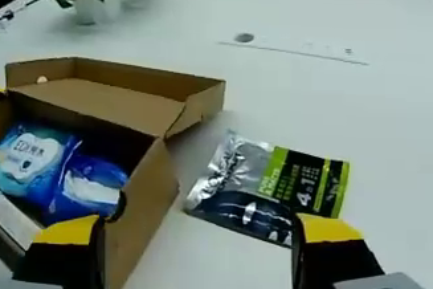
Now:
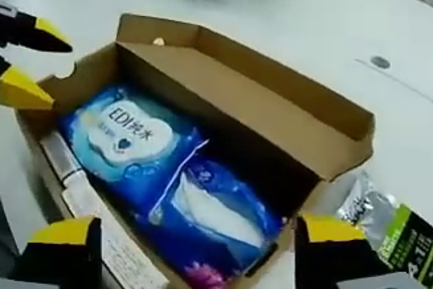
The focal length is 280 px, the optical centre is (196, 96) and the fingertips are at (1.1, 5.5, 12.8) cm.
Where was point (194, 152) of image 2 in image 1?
[73, 152]
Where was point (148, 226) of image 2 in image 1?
[49, 215]
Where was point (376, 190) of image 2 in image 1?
[247, 142]
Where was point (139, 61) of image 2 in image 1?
[28, 99]
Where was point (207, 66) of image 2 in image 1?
[81, 88]
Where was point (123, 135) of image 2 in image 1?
[25, 158]
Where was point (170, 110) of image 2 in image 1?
[56, 129]
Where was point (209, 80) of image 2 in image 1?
[81, 97]
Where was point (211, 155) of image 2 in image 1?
[91, 153]
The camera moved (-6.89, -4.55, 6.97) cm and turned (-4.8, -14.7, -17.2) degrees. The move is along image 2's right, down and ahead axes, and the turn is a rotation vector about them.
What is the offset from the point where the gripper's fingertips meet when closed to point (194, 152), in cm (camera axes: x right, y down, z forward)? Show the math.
Match in image 1: (73, 152)
Lens distortion: large, but it mostly cancels out here
Without the rotation = (73, 152) rotated by (4.8, 14.7, 17.2) degrees = (145, 100)
Shift in y = 100 - 152 = -52 px
Pixels from centre = 100 - 96 = 4 px
Depth = (focal length * move down - pixels from centre * move ahead) / shift = (280 * (-4.55) - 4 * 6.97) / (-52) = (-1274 - 27.88) / (-52) = -1301.88 / (-52) = 25.0 cm
Right of the camera = (x - centre x) * depth / focal length = (194 - 196) * 25.0 / 280 = -0.2 cm
Down from the camera = (y - centre y) * depth / focal length = (152 - 96) * 25.0 / 280 = 5.0 cm
Offset = (right, down, depth) - fingertips = (-0.2, 5.0, 25.0) - (1.1, 5.5, 12.8) = (-1.3, -0.5, 12.2) cm
Is that point where the fingertips would close? no
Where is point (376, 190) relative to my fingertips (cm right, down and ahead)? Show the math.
Match in image 1: (247, 142)
Lens distortion: too large to triangulate
Depth ~ 25.0 cm
Right of the camera ~ 20.0 cm
Down from the camera ~ 10.3 cm
Offset = (right, down, depth) - fingertips = (20.0, 10.3, 25.0) - (1.1, 5.5, 12.8) = (18.9, 4.8, 12.2) cm
Is that point where the fingertips would close? no
